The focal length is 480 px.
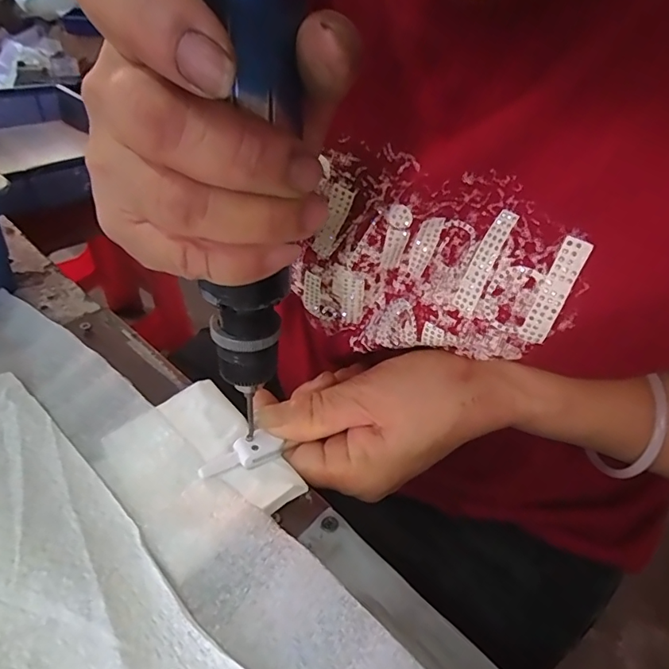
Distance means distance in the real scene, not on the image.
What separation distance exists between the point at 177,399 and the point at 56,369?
7.7 cm

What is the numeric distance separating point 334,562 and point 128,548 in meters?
0.08

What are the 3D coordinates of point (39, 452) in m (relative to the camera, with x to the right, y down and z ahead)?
(-0.138, 0.055, 0.226)

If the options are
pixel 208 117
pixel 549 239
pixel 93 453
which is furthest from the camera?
pixel 93 453

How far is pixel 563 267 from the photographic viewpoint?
17.6cm

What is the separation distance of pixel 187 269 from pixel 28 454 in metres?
0.14

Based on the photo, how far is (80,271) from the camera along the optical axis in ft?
4.05

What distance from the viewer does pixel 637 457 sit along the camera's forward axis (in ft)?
0.80

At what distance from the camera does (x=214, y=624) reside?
167 millimetres

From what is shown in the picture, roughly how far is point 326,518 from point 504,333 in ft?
0.36

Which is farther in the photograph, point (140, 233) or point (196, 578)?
point (196, 578)

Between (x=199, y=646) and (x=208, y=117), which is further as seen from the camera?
(x=199, y=646)

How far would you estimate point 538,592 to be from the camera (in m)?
0.31

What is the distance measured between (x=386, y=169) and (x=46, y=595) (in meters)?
0.22

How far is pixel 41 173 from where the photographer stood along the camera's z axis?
2.302 feet

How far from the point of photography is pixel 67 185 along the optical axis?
73.4 centimetres

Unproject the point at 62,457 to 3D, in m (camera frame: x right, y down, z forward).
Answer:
(-0.127, 0.057, 0.226)

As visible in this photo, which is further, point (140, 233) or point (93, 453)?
point (93, 453)

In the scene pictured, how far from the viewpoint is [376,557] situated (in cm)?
19.7

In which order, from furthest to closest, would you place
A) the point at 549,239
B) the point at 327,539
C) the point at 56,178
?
the point at 56,178, the point at 327,539, the point at 549,239

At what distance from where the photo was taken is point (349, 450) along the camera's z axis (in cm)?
22.4

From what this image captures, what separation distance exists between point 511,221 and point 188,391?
0.577 ft

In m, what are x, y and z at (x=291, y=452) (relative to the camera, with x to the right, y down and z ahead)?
(-0.021, 0.058, 0.238)
